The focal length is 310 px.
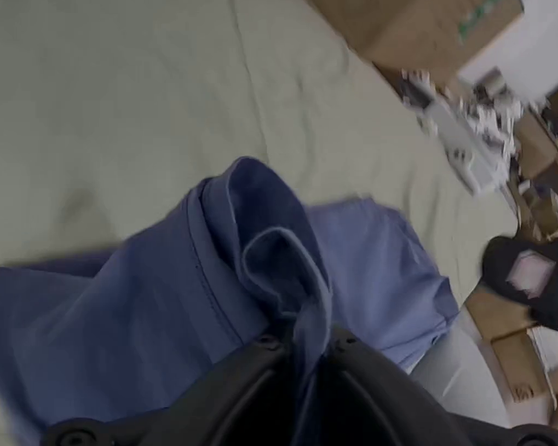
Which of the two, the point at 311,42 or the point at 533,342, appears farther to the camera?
the point at 533,342

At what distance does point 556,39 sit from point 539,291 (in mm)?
3032

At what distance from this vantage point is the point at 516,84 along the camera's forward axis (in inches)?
78.71

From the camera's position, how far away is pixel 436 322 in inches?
12.42

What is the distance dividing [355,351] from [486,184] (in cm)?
77.8

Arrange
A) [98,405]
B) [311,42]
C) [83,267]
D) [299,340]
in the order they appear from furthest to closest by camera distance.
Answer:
[311,42] > [83,267] > [98,405] > [299,340]

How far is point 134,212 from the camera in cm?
23.5

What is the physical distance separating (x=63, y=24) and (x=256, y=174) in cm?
36.8

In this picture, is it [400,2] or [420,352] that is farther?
[400,2]

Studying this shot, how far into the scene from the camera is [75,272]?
0.187 metres

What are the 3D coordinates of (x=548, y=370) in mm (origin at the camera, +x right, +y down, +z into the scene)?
(1172, 715, 944)

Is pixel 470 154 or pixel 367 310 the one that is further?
pixel 470 154

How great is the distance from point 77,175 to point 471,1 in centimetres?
96.3

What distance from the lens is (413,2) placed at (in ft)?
1.848

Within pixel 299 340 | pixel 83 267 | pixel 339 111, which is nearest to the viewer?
pixel 299 340

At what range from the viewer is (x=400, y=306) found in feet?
0.989

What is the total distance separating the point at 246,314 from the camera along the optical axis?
10.9 cm

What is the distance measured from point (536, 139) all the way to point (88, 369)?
190.6 cm

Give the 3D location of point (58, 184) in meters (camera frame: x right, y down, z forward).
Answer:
(-0.175, -0.026, 0.207)

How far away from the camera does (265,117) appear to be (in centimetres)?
37.4

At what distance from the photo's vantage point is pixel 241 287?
109 millimetres

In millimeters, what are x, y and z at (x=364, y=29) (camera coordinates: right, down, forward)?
(215, -502, 682)

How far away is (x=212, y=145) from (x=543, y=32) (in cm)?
303.4
